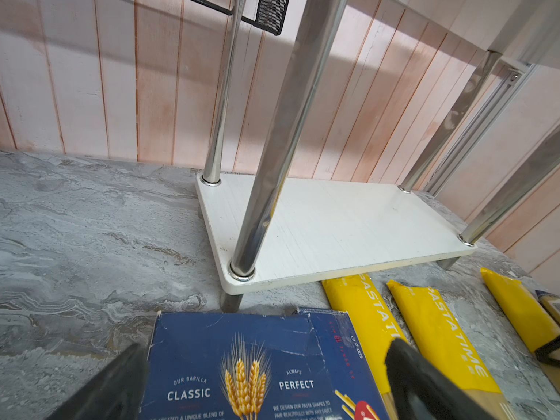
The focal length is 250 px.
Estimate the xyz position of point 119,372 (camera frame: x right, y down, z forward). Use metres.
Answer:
(-0.048, 0.045, 0.070)

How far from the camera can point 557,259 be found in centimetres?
60.6

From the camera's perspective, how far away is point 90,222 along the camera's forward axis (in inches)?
12.34

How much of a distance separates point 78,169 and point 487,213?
0.693 m

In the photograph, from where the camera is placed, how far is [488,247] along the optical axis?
62.8 centimetres

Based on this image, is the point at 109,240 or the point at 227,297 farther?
the point at 109,240

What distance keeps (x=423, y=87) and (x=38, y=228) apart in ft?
2.538

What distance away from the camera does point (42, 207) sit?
307 millimetres

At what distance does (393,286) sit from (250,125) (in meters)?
0.379

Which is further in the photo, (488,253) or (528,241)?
(528,241)

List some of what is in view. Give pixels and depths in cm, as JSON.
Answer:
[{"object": "wide blue box", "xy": [225, 367], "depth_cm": 17.6}]

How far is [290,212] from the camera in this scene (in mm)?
353

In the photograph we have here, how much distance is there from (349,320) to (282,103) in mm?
234

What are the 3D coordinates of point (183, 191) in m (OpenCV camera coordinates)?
(-0.169, -0.030, 0.422)

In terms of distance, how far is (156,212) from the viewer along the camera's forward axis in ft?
1.195

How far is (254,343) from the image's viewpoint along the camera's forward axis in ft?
0.644

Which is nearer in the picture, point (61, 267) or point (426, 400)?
point (426, 400)

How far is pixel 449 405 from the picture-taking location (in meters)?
0.068
